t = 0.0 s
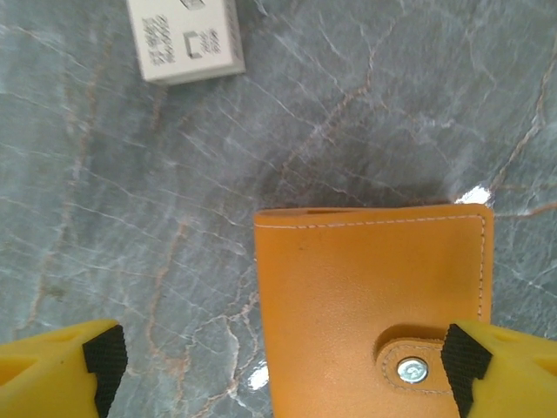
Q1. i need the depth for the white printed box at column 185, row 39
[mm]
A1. 103 millimeters.

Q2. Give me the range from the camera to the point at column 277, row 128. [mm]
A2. 119 millimeters.

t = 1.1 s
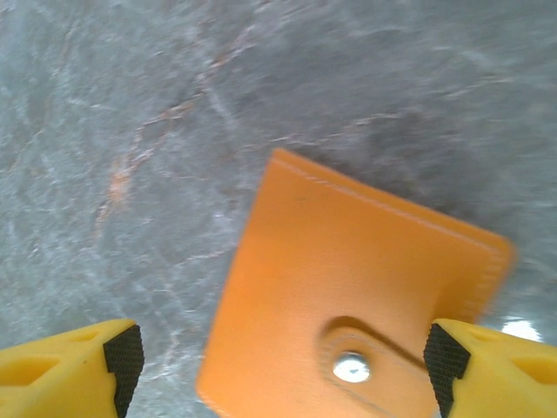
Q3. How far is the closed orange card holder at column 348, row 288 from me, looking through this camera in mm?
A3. 104 millimeters.

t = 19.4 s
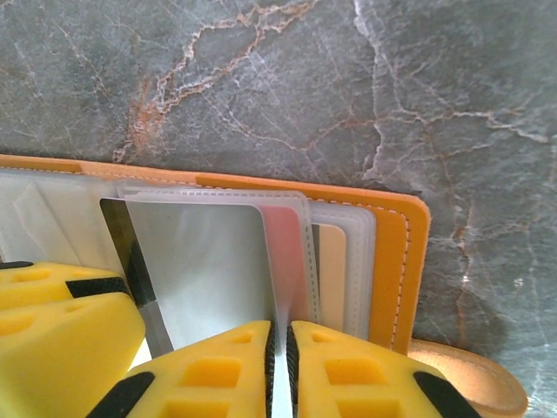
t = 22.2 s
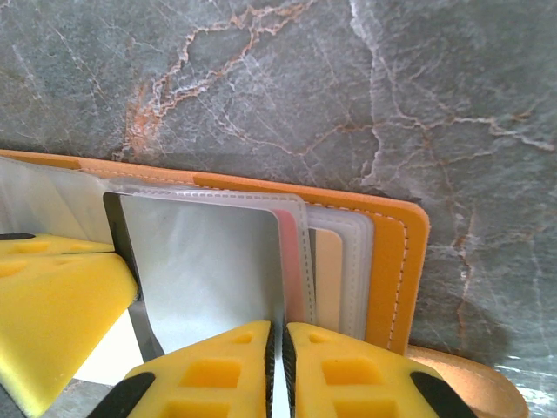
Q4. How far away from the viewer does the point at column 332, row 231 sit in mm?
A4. 73 millimeters.

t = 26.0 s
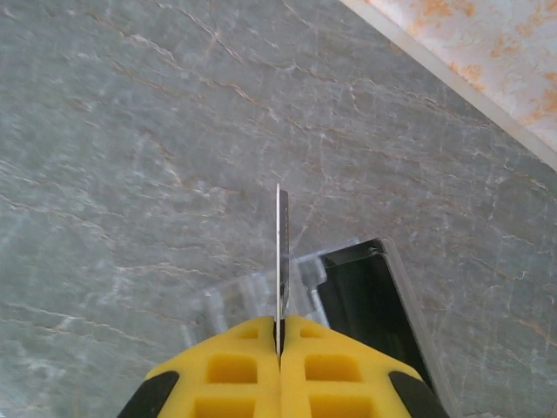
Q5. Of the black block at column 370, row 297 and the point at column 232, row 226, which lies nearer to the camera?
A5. The black block at column 370, row 297.

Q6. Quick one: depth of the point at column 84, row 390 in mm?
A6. 216 millimeters.

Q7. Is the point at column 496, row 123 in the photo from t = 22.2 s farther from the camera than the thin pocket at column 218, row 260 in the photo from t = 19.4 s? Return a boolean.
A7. False

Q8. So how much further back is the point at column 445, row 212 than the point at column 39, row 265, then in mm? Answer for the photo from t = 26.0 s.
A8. 59 millimeters.

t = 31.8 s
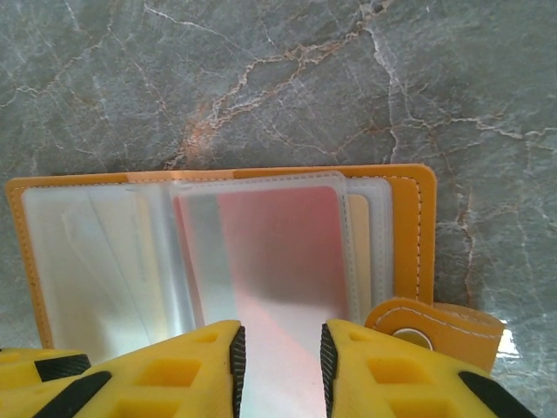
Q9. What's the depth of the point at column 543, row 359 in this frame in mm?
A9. 93 millimeters.

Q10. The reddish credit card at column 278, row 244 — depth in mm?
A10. 101 millimeters.

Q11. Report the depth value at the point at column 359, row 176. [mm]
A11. 95 millimeters.

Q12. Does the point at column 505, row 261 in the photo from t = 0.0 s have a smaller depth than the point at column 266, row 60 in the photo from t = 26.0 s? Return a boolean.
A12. True

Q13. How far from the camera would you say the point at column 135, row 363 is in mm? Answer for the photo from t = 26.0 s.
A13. 224 millimeters.

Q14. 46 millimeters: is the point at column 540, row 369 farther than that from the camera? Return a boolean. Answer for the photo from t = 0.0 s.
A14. True

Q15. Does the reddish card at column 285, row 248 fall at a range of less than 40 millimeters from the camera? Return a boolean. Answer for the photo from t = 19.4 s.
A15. False

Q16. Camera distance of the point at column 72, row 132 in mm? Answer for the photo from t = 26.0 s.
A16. 247 millimeters.

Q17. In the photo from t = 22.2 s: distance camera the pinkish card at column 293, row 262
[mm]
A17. 79 millimeters.

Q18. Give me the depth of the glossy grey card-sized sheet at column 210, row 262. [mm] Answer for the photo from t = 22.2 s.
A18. 88 millimeters.

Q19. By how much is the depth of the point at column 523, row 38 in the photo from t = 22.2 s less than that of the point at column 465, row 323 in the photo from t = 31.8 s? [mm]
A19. 28 millimeters.

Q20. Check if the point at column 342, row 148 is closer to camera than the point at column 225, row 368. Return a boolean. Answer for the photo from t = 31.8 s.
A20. False

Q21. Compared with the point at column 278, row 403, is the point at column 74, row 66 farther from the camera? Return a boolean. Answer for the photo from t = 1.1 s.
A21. True

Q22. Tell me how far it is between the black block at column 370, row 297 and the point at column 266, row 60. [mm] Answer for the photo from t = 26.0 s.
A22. 217 millimeters.

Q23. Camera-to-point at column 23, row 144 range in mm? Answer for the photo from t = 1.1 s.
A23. 166 millimeters.

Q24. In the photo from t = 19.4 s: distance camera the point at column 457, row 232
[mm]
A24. 75 millimeters.

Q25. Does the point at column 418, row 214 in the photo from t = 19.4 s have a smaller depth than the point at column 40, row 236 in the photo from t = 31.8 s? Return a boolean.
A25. True

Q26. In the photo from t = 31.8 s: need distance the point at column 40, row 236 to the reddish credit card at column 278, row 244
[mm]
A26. 102 millimeters.

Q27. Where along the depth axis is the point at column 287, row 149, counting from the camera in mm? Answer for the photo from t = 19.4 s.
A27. 81 millimeters.

